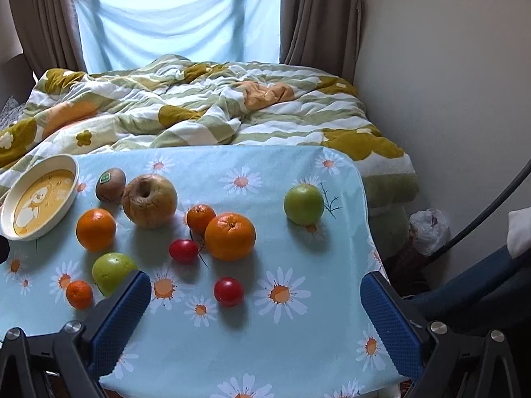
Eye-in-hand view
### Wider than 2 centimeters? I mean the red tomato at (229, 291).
yes

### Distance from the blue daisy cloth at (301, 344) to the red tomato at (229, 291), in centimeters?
9.6 centimeters

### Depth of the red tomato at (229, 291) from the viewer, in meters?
0.245 meters

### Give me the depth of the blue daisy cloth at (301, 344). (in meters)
0.229 meters

